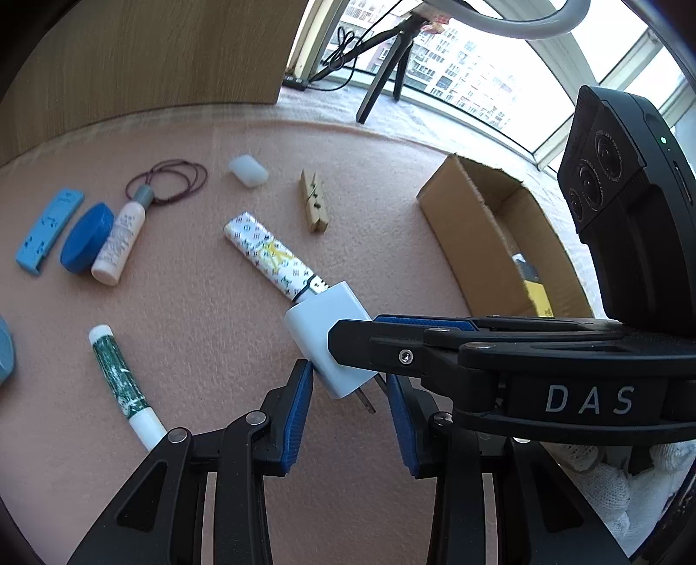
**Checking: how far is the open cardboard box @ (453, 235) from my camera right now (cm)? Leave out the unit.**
22.4

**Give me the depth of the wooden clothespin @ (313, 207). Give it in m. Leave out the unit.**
0.180

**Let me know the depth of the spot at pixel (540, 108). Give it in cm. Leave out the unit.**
51.4

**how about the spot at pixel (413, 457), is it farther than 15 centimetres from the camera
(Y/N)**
N

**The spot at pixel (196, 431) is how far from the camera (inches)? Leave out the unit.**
4.1

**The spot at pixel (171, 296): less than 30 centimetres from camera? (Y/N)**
Y

